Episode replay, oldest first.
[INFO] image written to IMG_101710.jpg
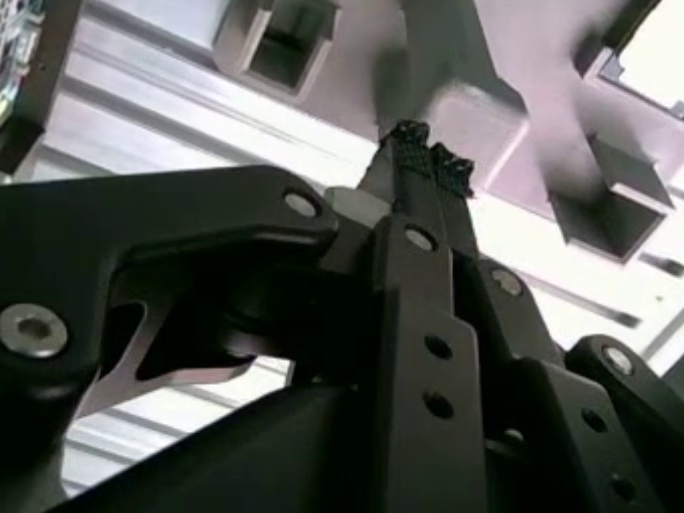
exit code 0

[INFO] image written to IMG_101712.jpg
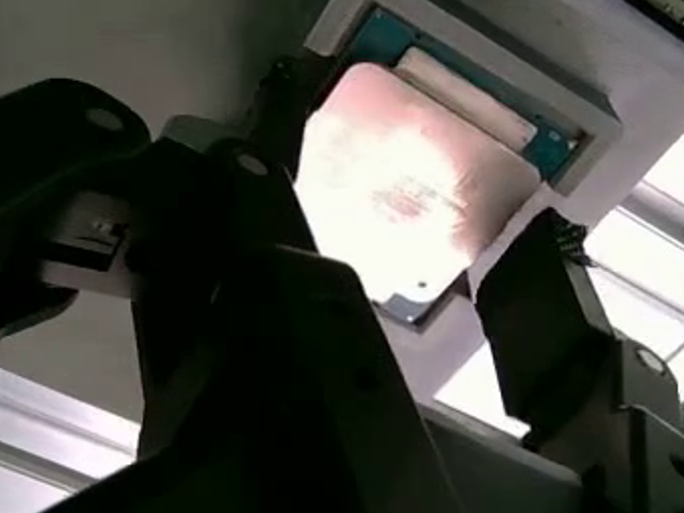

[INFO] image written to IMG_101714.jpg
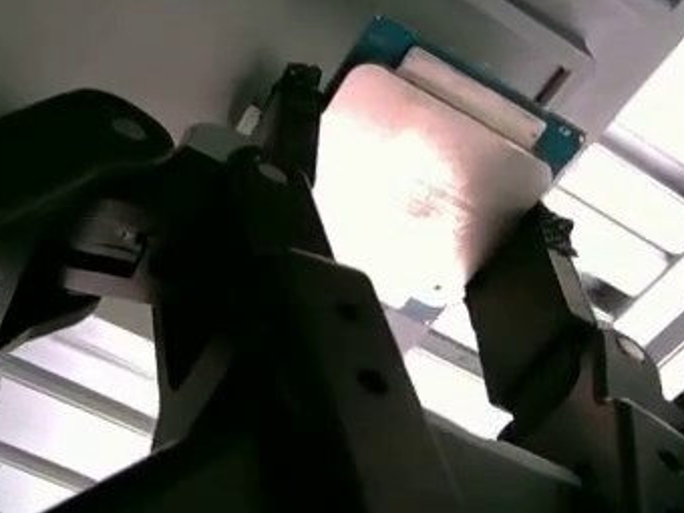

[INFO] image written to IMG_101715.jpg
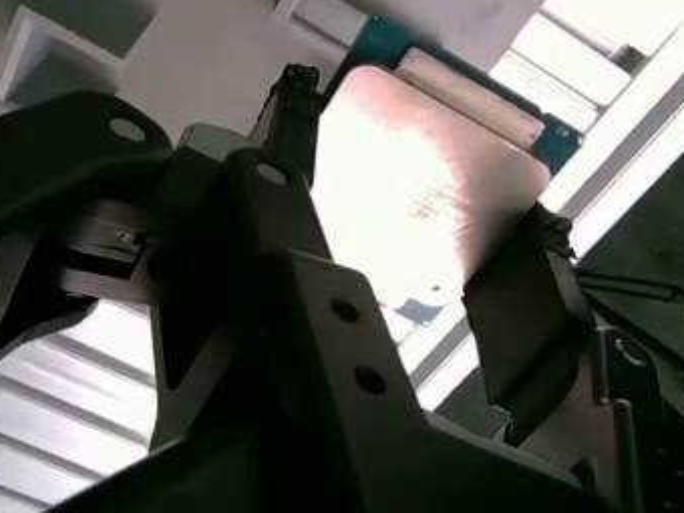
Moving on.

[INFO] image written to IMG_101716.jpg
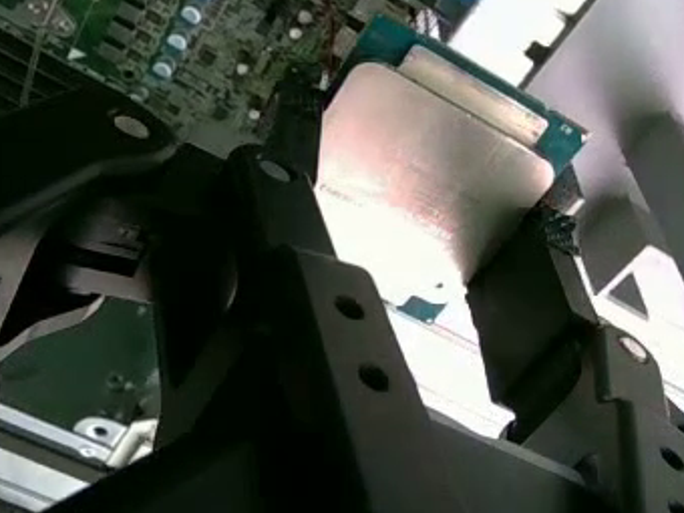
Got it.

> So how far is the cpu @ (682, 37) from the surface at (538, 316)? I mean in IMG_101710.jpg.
The cpu @ (682, 37) and the surface at (538, 316) are 24.5 centimetres apart.
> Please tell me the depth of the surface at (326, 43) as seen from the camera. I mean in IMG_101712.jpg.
The distance between the lens and the surface at (326, 43) is 13.4 centimetres.
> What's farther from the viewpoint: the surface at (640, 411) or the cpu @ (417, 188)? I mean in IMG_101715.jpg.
Measured from the camera, the farther of the surface at (640, 411) and the cpu @ (417, 188) is the cpu @ (417, 188).
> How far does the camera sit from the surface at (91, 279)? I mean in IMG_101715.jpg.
Relative to the camera, the surface at (91, 279) sits at a depth of 10.4 centimetres.
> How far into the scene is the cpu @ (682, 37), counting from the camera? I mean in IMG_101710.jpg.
Measured from the camera, the cpu @ (682, 37) is 31.8 centimetres away.
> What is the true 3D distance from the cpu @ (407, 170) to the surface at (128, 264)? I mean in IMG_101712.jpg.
The surface at (128, 264) lies at a distance from the cpu @ (407, 170) of about 5.8 centimetres.
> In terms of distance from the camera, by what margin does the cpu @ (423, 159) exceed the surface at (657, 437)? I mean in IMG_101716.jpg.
The range offset of the cpu @ (423, 159) beyond the surface at (657, 437) is 4.5 centimetres.
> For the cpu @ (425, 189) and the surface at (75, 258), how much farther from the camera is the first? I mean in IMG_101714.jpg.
Seen from the camera, the cpu @ (425, 189) lies further off than the surface at (75, 258) by about 4.0 centimetres.
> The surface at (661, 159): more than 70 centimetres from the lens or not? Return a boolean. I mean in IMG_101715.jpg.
False
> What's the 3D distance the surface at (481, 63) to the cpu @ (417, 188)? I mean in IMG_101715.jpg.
The distance of the surface at (481, 63) from the cpu @ (417, 188) is about 14.6 centimetres.
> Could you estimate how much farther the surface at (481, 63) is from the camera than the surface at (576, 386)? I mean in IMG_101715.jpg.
Relative to the camera, the surface at (481, 63) is deeper than the surface at (576, 386) by 15.9 centimetres.
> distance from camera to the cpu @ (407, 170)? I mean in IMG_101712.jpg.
As far as I can tell, the cpu @ (407, 170) is 14.5 centimetres from the camera.
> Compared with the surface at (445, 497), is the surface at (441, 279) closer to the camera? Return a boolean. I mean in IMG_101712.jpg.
False
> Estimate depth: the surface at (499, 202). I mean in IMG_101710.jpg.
The range from the camera to the surface at (499, 202) is 39.4 centimetres.
